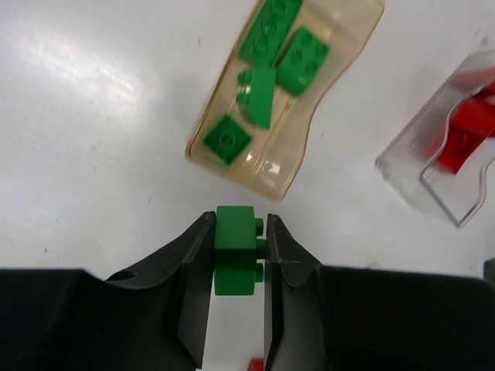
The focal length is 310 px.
Edge to edge, the small green brick at (227, 139) spans 3 cm.
At its longest, the green lego at (305, 57) measures roughly 5 cm.
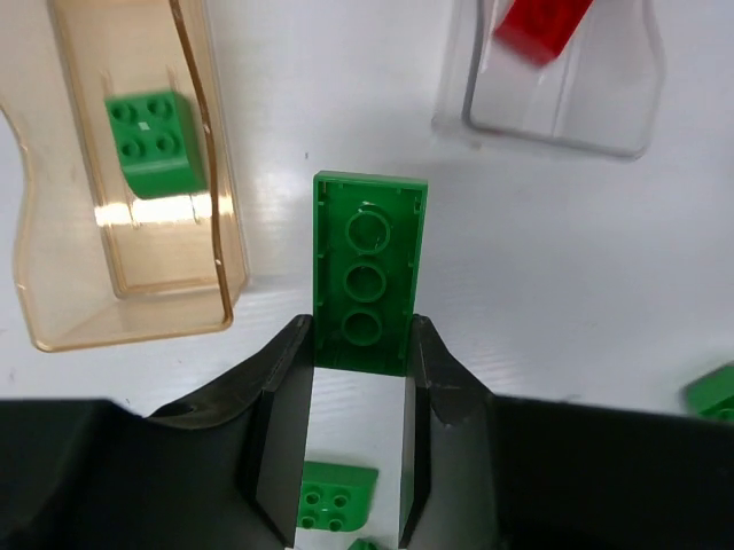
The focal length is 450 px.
Edge to edge, the green brick at (154, 131) spans 4 cm.
